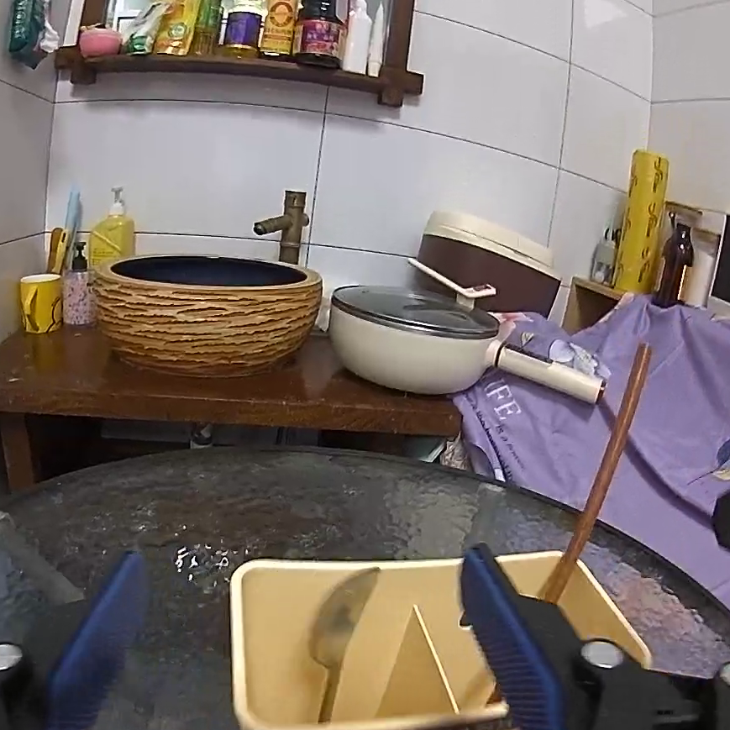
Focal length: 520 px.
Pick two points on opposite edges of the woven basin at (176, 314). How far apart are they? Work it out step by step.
Real size ≈ 33.5 cm
Edge pixels: (98, 315), (316, 315)
Apparent size = 316 − 98 = 218 px
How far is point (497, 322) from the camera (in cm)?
80.7
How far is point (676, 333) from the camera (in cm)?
81.1
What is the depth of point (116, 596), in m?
0.10
